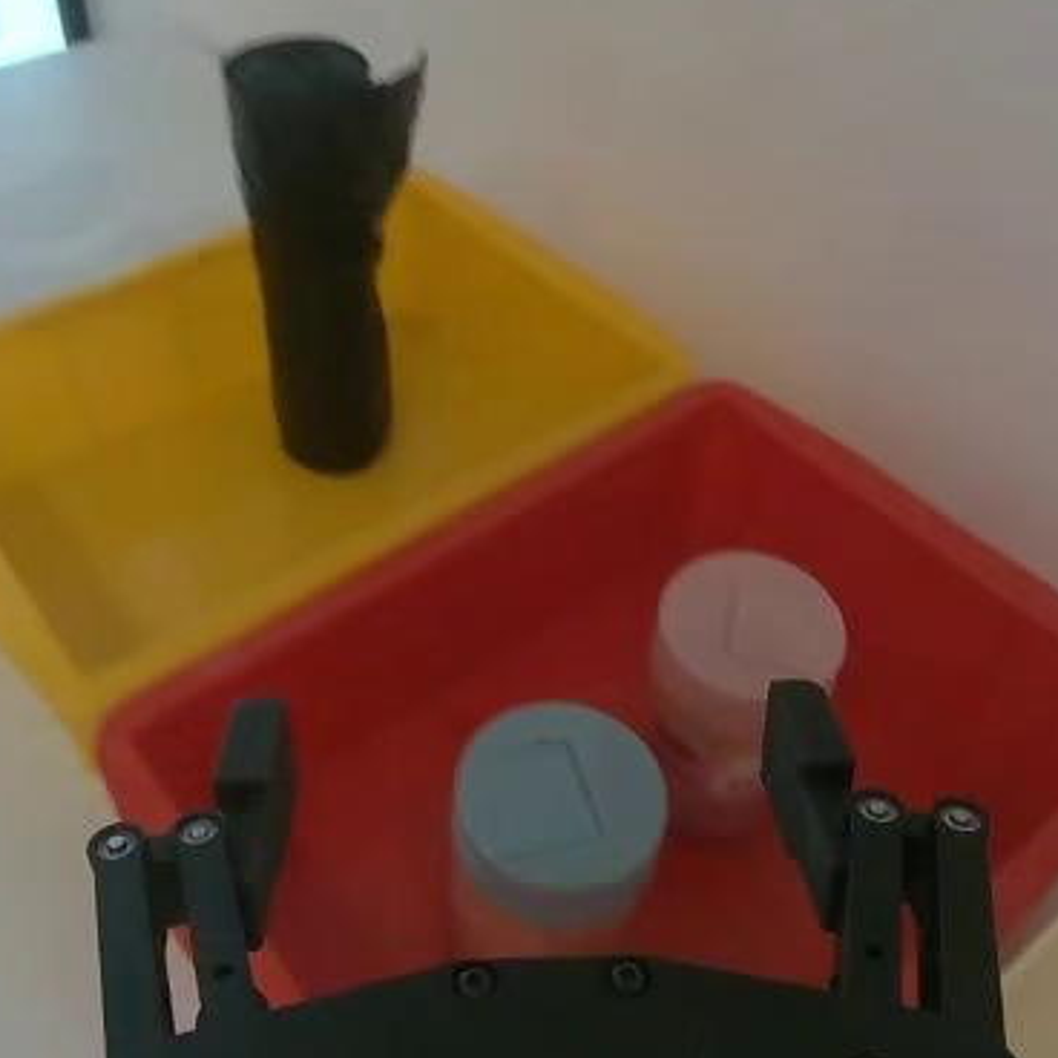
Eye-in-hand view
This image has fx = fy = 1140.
check: width of the blue-lidded jar seen at [559, 823] < 120 mm? (yes/no) Yes.
please estimate depth for the blue-lidded jar seen at [559, 823] About 257 mm.
Find the distance between the pale jar seen at [748, 656] and the camera. About 297 mm.
Distance from the red bin seen at [935, 599] to the blue-lidded jar seen at [559, 823]? About 164 mm.
